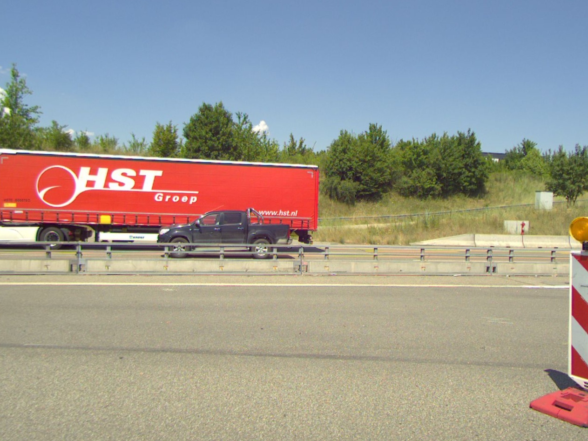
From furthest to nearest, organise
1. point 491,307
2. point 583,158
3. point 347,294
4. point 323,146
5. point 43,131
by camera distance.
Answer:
point 323,146, point 43,131, point 583,158, point 347,294, point 491,307

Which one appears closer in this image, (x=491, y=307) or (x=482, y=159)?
(x=491, y=307)

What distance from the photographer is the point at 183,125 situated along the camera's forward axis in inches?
1712

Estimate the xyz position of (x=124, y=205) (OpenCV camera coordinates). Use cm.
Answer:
(-730, -64, 1960)

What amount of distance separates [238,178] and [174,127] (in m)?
26.7

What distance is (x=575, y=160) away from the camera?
40.2 meters

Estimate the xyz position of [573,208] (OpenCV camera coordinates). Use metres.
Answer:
(22.48, -0.93, 37.17)

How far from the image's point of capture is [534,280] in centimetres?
1196

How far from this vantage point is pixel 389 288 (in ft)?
32.0

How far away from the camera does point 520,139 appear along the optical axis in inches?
2793

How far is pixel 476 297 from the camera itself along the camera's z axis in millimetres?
8878

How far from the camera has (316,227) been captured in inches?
712

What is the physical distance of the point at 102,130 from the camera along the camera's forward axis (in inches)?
1740

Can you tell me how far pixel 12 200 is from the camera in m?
18.7

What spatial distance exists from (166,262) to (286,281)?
390 centimetres

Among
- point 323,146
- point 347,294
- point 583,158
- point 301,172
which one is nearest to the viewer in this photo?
point 347,294

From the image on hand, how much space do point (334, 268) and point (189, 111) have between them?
114 feet

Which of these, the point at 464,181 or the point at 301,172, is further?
the point at 464,181

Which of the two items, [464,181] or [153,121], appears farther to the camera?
[464,181]

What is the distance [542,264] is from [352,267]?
6357 mm

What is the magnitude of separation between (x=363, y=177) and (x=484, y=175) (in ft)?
61.3

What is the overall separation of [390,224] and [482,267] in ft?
64.4

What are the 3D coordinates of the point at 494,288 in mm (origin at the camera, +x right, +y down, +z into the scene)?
(4452, 1437, 10256)
